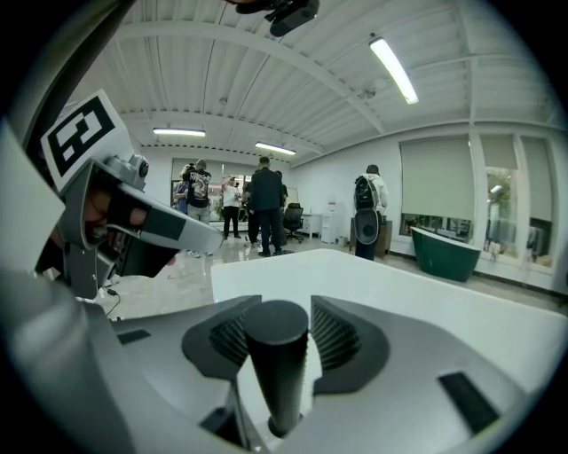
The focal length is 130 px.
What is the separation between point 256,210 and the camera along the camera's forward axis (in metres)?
2.15

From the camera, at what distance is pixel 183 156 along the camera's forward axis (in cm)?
338.4

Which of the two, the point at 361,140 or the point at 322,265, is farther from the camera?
the point at 361,140

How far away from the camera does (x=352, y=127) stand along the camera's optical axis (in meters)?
2.49

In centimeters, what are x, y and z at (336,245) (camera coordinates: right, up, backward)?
(133.9, -42.9, -329.8)

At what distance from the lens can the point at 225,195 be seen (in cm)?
338.3

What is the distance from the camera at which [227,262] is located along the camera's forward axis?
2.02 m

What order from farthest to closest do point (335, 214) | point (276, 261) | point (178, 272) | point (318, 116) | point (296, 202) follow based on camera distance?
point (296, 202)
point (335, 214)
point (318, 116)
point (178, 272)
point (276, 261)

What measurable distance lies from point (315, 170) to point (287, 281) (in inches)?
173.69

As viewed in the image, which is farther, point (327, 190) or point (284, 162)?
point (284, 162)

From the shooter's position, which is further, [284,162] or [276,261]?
[284,162]

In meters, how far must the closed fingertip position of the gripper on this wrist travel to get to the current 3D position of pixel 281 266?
0.55

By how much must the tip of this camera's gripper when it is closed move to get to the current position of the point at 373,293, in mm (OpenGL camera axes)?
(401, -239, -393)

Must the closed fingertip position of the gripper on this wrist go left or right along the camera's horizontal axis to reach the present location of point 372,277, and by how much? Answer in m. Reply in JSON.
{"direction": "right", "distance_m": 0.407}

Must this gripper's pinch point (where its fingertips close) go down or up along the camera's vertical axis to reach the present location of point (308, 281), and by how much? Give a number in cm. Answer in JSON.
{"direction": "down", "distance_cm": 24.0}

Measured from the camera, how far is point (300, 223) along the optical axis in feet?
12.26

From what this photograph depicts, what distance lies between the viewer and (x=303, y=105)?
2.00 metres

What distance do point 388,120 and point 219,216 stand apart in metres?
5.58

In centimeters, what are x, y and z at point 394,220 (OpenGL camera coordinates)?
(243.8, 18.2, -249.1)

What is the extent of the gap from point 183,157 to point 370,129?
5.36 metres

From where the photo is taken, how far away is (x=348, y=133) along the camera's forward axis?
2794 mm

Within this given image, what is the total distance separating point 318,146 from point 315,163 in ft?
2.39

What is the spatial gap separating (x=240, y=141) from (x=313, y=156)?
7.700 feet

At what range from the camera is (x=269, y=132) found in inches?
110.64

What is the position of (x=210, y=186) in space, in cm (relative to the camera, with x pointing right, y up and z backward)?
(-250.2, 142.3, -411.1)

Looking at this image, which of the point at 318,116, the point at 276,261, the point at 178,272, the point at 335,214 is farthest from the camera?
the point at 335,214

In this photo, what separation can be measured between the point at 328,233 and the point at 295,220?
986 mm
